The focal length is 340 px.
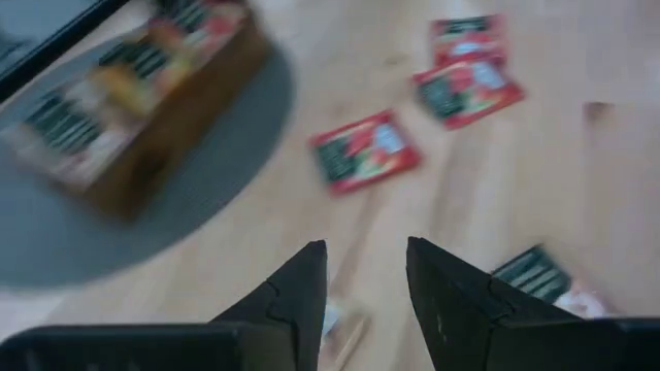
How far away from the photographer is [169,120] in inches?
11.06

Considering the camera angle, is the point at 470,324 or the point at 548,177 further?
the point at 548,177

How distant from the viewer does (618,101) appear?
0.845ft

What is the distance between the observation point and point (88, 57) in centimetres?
44.7

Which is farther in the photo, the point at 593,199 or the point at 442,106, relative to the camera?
the point at 442,106

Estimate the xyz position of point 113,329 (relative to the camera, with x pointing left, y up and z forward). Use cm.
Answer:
(2.4, -1.5, 3.6)

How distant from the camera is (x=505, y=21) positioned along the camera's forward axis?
338 millimetres

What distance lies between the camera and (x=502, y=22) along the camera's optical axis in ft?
1.106

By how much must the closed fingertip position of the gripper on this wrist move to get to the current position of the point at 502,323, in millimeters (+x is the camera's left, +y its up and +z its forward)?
(-19, -4, -53)

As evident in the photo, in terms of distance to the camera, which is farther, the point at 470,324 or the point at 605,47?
the point at 605,47

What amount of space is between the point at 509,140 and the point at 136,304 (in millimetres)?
298

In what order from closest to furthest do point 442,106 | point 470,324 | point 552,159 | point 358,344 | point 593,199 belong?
point 470,324 < point 358,344 < point 593,199 < point 552,159 < point 442,106

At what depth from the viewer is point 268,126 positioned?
12.14 inches

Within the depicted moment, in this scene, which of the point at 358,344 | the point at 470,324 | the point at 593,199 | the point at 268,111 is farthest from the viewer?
the point at 268,111

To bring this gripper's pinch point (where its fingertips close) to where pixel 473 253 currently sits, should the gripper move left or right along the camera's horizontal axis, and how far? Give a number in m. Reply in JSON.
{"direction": "right", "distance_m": 0.079}

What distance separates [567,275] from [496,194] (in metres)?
0.065

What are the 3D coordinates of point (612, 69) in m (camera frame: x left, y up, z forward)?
(-0.234, 0.100, 0.277)

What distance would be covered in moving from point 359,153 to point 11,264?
11.66 inches

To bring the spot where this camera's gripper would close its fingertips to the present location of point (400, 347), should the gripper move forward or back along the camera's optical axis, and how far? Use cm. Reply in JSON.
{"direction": "forward", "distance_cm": 7.8}

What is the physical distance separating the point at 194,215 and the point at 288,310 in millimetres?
227

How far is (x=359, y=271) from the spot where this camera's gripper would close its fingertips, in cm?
11.3

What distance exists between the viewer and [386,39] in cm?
35.4

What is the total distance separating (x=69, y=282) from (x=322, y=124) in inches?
9.22

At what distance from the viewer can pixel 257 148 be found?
0.295 metres

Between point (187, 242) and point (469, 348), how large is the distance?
0.760 feet

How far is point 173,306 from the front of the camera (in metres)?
0.225

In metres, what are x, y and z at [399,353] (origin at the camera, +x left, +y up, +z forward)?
(-0.037, -0.093, 0.186)
